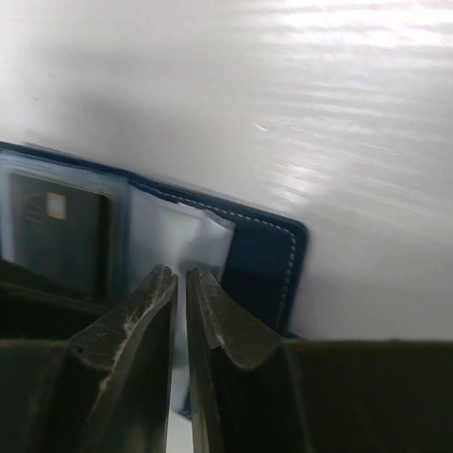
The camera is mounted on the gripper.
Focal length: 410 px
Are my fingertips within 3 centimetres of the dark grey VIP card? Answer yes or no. No
